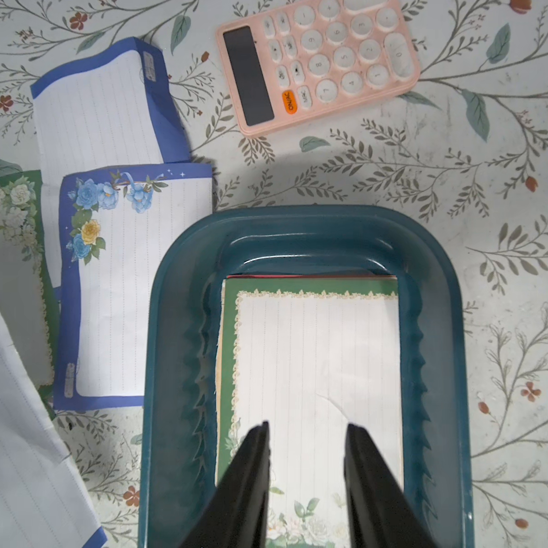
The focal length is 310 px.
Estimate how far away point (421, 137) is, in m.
0.231
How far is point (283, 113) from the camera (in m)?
0.226
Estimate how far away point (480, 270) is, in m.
0.220
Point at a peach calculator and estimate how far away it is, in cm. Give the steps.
Pixel: (316, 58)
Opposite edges: (228, 83), (408, 30)
Size in pixels = √((408 - 228)² + (83 - 30)²) = 188 px
True size ≈ 14.0 cm
Distance from the camera = focal length · true size / size in pixels = 310 · 14.0 / 188 = 23.1 cm
